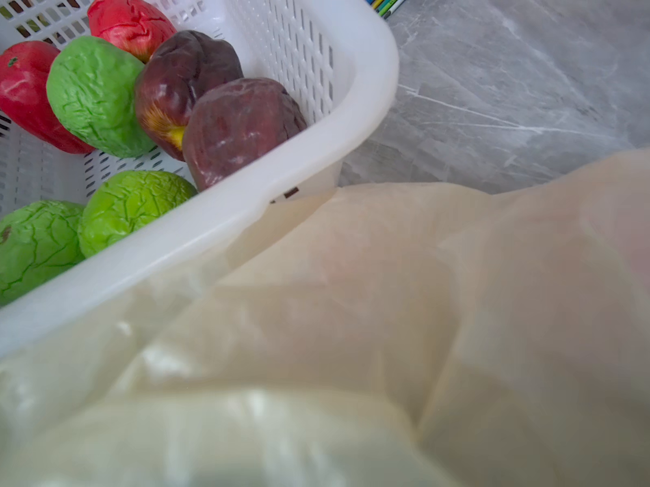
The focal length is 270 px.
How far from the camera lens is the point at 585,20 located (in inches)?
8.17

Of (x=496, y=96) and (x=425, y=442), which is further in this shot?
(x=496, y=96)

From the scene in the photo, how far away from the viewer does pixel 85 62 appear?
0.606 feet

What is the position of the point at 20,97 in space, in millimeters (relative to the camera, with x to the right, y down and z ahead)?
(-225, -100, 205)

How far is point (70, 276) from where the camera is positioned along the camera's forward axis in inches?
3.13

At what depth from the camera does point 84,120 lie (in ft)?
0.617

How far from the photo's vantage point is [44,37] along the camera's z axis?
26.9 centimetres

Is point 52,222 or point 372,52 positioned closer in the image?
point 372,52

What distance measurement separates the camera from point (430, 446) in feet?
0.223

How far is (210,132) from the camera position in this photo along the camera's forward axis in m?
0.138

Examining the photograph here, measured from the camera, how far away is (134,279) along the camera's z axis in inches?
3.06

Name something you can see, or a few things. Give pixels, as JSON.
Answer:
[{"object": "bag", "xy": [406, 315]}]

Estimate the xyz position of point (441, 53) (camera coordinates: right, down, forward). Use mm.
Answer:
(97, -147, 226)

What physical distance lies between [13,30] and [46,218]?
0.247 metres

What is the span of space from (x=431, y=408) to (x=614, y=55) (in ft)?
0.897

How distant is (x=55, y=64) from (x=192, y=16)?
0.544 ft

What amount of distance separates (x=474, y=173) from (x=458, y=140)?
0.028m

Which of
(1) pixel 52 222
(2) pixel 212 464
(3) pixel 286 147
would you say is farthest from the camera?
(1) pixel 52 222
